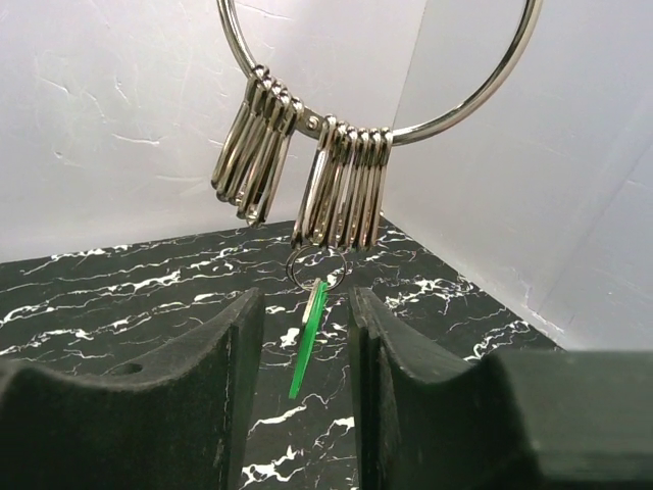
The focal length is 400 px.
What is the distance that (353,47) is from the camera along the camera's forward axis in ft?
2.167

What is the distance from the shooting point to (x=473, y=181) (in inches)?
26.93

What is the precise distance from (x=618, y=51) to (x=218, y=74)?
525 mm

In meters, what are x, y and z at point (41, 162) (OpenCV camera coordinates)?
(-0.356, -0.107, 0.493)

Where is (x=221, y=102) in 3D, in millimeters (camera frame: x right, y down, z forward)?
(-154, -213, 583)

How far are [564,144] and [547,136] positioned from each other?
28 mm

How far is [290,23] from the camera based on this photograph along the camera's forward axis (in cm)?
58.2

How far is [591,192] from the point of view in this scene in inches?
21.55

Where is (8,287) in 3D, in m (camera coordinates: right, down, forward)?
(-0.373, 0.045, 0.464)

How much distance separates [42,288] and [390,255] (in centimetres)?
50.3

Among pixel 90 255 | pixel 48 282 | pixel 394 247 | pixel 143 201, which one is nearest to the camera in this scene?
pixel 48 282

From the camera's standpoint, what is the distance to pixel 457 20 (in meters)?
0.664

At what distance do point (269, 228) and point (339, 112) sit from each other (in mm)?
239

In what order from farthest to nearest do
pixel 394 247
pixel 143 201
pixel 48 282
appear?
pixel 394 247 > pixel 143 201 > pixel 48 282

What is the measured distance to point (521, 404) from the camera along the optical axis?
0.033 meters

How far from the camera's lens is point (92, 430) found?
4.8 cm

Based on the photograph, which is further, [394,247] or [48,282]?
[394,247]

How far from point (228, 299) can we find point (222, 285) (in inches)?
1.23

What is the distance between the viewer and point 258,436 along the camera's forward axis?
14.46 inches

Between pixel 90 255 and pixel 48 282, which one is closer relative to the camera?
pixel 48 282

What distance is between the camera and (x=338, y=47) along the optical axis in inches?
25.38

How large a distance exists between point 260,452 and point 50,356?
0.763 ft

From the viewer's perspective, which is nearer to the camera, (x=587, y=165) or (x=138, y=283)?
(x=138, y=283)
